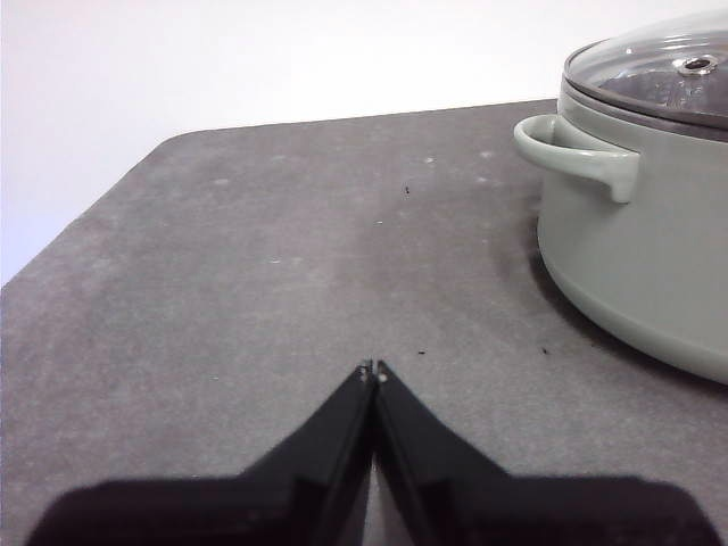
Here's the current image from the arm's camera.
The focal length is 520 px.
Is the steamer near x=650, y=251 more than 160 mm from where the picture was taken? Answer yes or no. yes
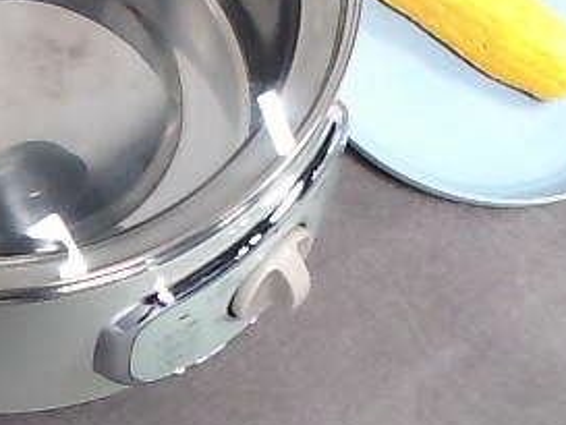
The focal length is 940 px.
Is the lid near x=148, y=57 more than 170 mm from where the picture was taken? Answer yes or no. yes
